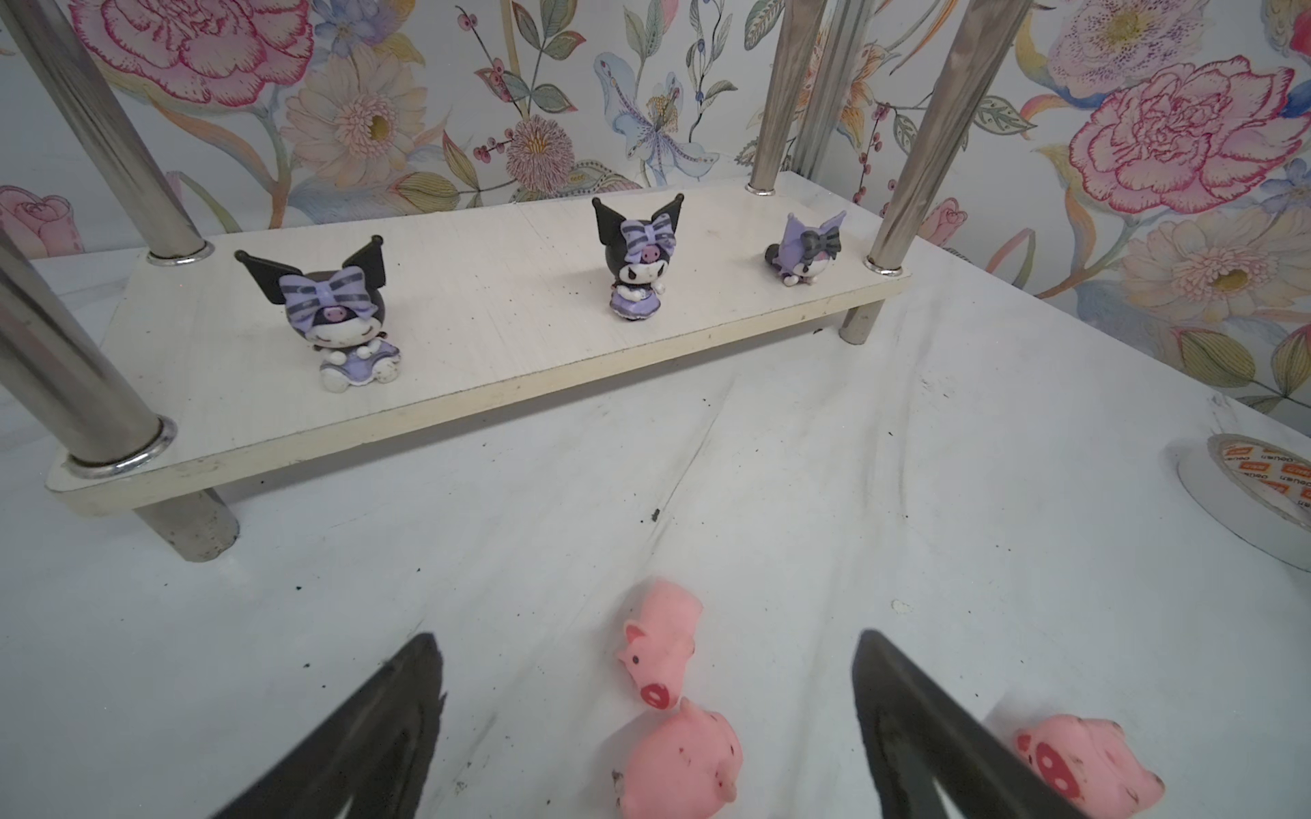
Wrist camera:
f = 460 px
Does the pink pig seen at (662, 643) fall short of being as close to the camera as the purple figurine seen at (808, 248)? no
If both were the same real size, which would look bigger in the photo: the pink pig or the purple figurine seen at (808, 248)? the pink pig
